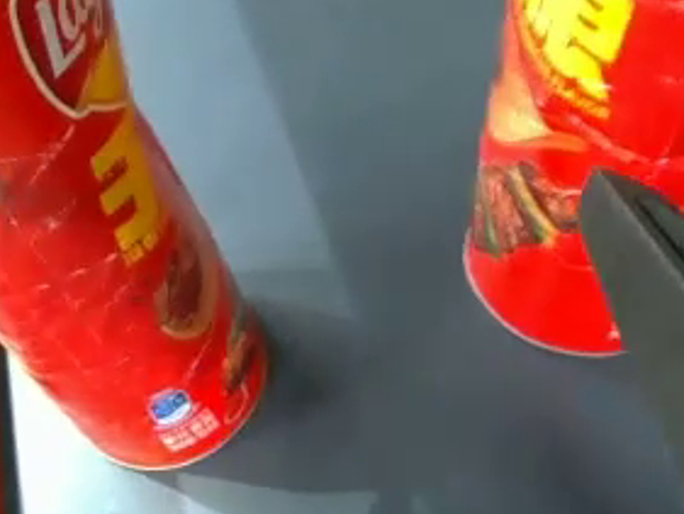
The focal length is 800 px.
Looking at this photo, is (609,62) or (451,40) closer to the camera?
(609,62)

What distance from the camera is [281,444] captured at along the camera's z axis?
9.17 inches

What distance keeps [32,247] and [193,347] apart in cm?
6.4

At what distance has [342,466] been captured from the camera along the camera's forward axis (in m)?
0.227

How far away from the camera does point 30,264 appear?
0.144 meters

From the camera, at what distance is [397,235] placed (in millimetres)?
272

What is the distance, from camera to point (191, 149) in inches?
12.11

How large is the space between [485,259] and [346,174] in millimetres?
71

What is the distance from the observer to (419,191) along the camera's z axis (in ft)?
0.924

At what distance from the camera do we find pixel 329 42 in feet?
1.079

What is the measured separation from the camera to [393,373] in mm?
242

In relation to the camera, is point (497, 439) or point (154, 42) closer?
point (497, 439)

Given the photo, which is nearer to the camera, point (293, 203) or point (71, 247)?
point (71, 247)

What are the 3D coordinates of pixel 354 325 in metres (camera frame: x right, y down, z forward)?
(0.003, 0.021, 0.254)

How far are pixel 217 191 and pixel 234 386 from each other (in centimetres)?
9.4

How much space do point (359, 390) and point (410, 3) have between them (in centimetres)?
17.5

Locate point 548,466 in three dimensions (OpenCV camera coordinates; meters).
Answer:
(0.052, 0.054, 0.220)

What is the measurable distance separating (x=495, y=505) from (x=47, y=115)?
0.502ft

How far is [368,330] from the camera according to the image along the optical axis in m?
0.252

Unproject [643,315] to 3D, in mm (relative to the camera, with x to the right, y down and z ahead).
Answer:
(39, 8, 114)

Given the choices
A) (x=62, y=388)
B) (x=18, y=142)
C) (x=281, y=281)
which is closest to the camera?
(x=18, y=142)

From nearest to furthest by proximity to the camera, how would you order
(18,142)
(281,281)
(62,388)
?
(18,142) < (62,388) < (281,281)

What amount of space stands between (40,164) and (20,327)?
47 millimetres
